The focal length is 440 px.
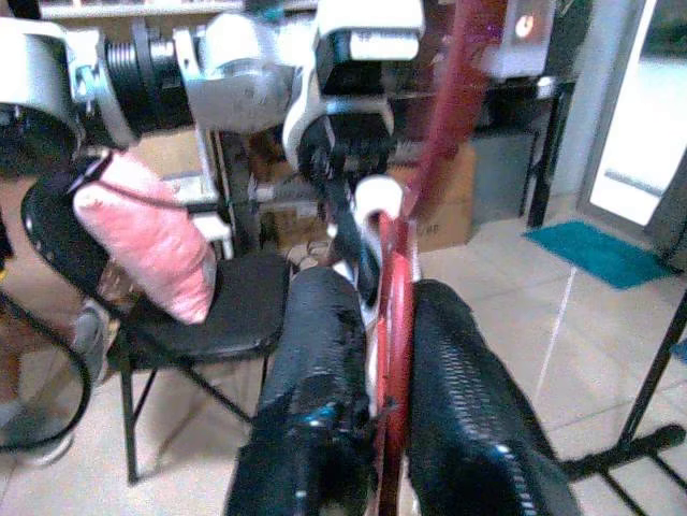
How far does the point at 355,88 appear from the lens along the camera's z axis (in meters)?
0.243

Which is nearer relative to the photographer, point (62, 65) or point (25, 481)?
point (62, 65)

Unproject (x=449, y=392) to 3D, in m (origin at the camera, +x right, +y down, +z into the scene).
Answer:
(0.015, 0.020, 0.062)

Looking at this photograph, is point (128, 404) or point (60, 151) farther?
point (128, 404)

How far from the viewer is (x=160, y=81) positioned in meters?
0.275

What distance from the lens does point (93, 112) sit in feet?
0.906

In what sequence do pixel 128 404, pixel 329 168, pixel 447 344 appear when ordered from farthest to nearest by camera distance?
pixel 128 404, pixel 329 168, pixel 447 344

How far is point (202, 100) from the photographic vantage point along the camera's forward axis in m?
0.279

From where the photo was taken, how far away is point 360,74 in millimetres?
229

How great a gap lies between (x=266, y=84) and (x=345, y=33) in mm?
77

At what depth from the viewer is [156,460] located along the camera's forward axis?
3.364 ft

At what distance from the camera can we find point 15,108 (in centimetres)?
24.2

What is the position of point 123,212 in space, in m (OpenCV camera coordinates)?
(-0.451, -0.080, 0.871)

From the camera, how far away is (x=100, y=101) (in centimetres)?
27.3

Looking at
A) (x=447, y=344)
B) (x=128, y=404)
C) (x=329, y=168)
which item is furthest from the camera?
(x=128, y=404)

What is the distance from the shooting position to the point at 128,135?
0.294 metres

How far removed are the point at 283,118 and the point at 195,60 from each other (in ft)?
0.213

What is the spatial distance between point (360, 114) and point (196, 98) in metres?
0.109

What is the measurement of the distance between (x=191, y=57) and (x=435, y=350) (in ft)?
0.878

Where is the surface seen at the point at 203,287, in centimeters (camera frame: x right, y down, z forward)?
(-32.1, 7.9, 96.9)

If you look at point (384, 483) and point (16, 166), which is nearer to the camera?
point (384, 483)

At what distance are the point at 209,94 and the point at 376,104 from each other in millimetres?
108

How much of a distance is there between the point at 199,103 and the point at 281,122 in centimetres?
5.9
